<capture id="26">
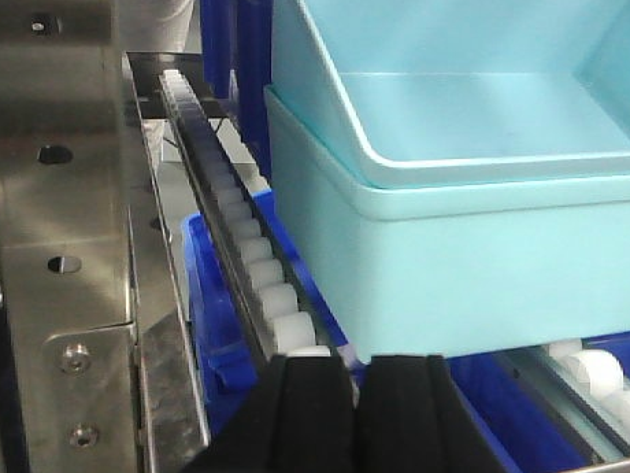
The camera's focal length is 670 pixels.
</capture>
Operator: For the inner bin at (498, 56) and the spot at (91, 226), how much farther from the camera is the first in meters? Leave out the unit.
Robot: 0.268
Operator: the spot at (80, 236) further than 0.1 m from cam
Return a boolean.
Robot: true
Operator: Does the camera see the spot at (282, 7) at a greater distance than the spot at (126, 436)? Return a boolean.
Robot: true
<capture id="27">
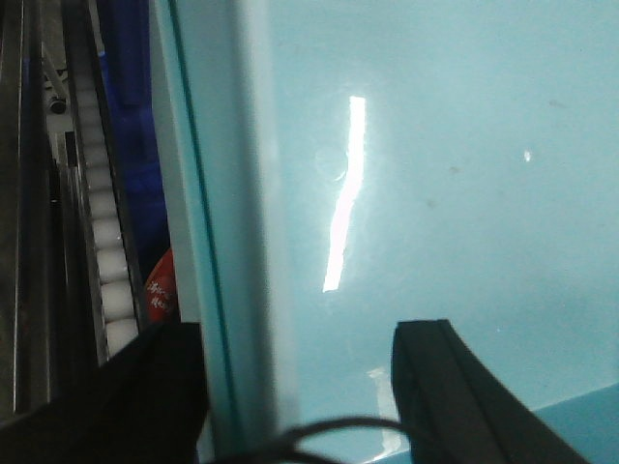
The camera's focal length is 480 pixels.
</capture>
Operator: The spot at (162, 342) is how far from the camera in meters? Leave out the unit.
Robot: 0.092
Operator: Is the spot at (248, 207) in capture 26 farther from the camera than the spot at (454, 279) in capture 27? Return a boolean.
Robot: true
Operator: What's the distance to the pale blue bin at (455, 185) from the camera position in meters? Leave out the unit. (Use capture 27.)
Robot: 0.214
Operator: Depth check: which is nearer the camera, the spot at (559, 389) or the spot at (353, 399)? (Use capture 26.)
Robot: spot at (353, 399)
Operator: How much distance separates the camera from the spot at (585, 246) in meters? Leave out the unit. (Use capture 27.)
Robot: 0.233
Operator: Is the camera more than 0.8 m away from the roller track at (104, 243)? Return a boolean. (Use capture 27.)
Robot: false
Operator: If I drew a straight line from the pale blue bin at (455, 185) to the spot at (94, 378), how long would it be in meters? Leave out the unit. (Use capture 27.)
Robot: 0.174
